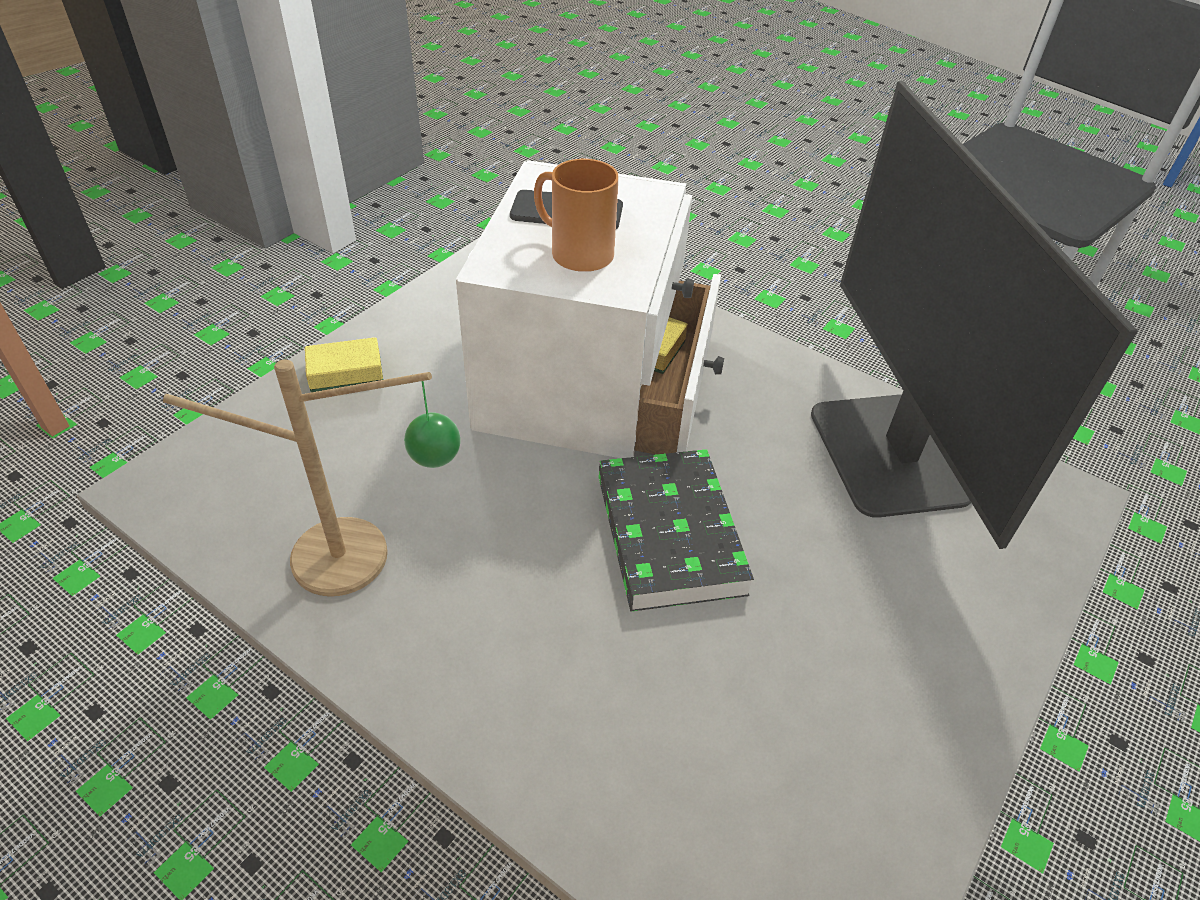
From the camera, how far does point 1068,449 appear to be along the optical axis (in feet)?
7.162

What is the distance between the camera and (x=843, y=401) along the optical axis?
1.311m

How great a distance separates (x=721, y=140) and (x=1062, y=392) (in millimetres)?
2604

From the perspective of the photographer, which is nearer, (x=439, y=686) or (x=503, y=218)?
(x=439, y=686)

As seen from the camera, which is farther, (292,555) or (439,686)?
(292,555)

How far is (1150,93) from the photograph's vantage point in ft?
6.917

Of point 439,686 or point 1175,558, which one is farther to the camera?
point 1175,558

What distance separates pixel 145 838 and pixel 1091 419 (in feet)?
7.519

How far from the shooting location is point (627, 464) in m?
1.172

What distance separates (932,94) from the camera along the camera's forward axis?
140.82 inches

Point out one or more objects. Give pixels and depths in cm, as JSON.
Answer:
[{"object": "ball", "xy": [432, 440], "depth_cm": 87.3}, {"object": "sponge", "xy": [342, 364], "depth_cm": 128.9}]

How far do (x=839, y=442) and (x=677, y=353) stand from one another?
0.945ft

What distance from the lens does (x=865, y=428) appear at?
1.273 meters

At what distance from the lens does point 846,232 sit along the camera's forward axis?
2834 millimetres

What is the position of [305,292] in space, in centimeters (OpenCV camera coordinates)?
(-84.1, -45.0, 250.9)

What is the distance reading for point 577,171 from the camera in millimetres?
1077

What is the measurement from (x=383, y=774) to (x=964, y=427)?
1.133m

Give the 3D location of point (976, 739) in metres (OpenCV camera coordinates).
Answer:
(0.410, 0.315, 0.956)
